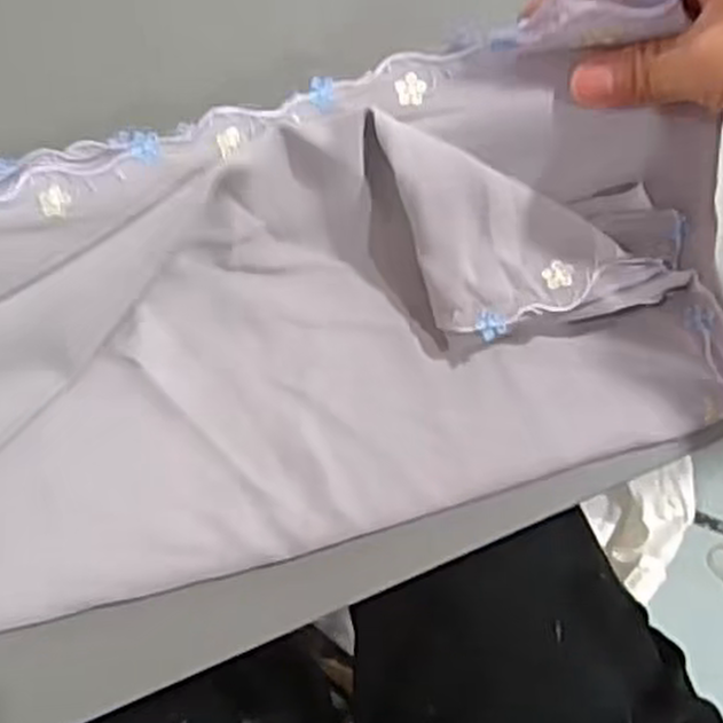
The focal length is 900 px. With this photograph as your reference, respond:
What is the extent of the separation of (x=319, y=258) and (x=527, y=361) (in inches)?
4.13

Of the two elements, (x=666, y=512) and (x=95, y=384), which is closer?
(x=95, y=384)

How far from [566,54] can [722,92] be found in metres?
0.071

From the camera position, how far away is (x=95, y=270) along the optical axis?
383 millimetres

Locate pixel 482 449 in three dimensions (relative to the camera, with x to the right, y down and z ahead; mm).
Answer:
(53, 39, 401)

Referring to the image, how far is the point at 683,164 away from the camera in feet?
1.249

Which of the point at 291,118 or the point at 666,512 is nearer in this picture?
the point at 291,118

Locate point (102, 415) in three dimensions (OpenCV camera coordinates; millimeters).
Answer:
(-117, 24, 397)

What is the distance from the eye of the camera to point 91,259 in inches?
15.00

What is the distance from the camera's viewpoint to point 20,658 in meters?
0.384

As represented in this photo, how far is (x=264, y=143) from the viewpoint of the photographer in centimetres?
37.8

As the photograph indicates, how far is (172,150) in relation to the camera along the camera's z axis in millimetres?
376

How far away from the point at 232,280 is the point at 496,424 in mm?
136

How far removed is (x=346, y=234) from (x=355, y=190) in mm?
28

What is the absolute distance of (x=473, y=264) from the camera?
38.2cm

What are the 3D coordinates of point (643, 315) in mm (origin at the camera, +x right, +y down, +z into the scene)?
(122, -20, 402)

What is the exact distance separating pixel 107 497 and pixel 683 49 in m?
0.289

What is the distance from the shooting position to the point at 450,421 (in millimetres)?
403

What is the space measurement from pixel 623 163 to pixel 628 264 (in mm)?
42

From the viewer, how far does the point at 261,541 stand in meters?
0.387
